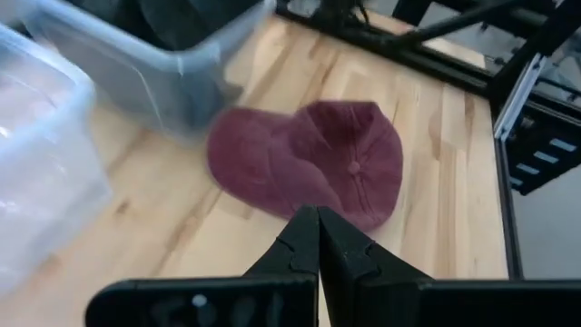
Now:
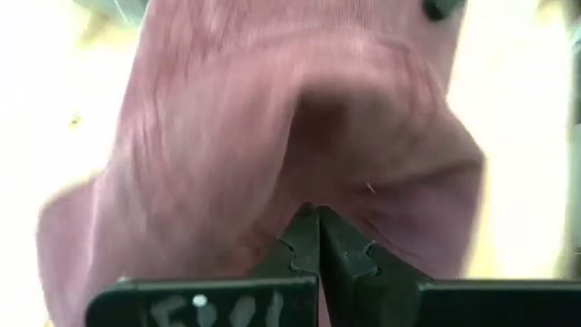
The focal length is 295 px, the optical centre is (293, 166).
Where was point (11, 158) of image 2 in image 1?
[76, 238]
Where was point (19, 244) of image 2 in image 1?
[77, 306]
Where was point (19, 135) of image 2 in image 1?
[84, 221]
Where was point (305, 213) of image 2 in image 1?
on the gripper
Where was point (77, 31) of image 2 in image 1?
[129, 143]
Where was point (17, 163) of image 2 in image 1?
[81, 241]
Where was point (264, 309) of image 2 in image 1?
on the gripper
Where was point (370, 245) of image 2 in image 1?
on the gripper
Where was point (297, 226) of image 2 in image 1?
on the gripper
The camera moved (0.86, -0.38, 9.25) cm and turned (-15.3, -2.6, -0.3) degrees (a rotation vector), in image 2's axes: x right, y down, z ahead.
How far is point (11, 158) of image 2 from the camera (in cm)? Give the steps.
Same point in image 1: (76, 238)
Lens distortion: small
Without the rotation = (76, 238) rotated by (15.3, 2.6, 0.3) degrees = (101, 156)
Parallax in x = 101 - 11 = 90 px
Pixels from centre = 101 - 293 = -192 px
Depth = (focal length · move right - pixels from centre · move ahead) / parallax = (295 · 0.86 - (-192) · 9.25) / 90 = (253.7 - (-1776)) / 90 = 2029.7 / 90 = 22.6 cm
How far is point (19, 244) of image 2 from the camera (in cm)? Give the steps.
Same point in image 1: (77, 306)
Lens distortion: small
Without the rotation = (77, 306) rotated by (15.3, 2.6, 0.3) degrees = (113, 215)
Parallax in x = 113 - 19 = 94 px
Pixels from centre = 113 - 293 = -180 px
Depth = (focal length · move right - pixels from centre · move ahead) / parallax = (295 · 0.86 - (-180) · 9.25) / 94 = (253.7 - (-1665)) / 94 = 1918.7 / 94 = 20.4 cm
